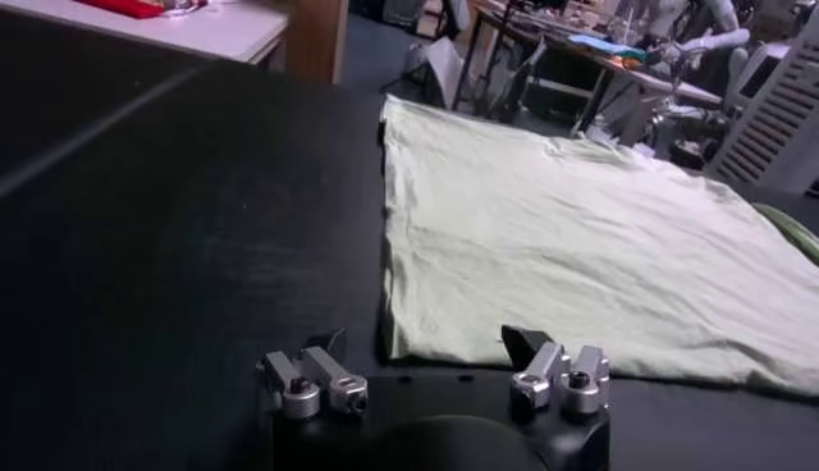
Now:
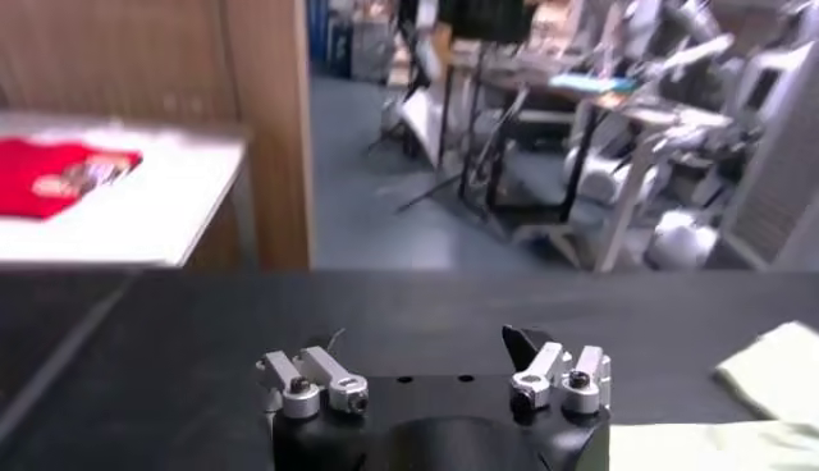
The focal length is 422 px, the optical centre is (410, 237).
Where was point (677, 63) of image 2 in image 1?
[697, 47]
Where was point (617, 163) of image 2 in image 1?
[620, 138]
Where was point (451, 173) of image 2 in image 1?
hidden
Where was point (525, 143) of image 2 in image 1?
[538, 111]
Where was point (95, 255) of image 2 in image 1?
[180, 46]
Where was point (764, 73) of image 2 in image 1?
[764, 63]
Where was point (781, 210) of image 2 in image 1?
[741, 179]
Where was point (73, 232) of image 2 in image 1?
[161, 31]
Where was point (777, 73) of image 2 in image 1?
[775, 65]
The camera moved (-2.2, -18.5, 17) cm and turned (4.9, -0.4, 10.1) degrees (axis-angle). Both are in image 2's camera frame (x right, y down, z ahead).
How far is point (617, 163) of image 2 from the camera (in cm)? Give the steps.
Match in image 1: (620, 138)
Lens distortion: small
Corrected for the turn = (620, 138) rotated by (-4.9, 0.4, -10.1) degrees = (602, 140)
Shift in y = 140 - 163 = -23 px
Pixels from centre = 140 - 237 = -97 px
Depth = (focal length × move down - pixels from centre × move ahead) / shift = (422 × (-18.5) - (-97) × 17) / (-23) = (-7807 - (-1649)) / (-23) = -6158 / (-23) = 267.7 cm
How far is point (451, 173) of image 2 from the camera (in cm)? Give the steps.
Match in image 1: hidden, so can't triangulate
Depth by eye ≈ 303.9 cm
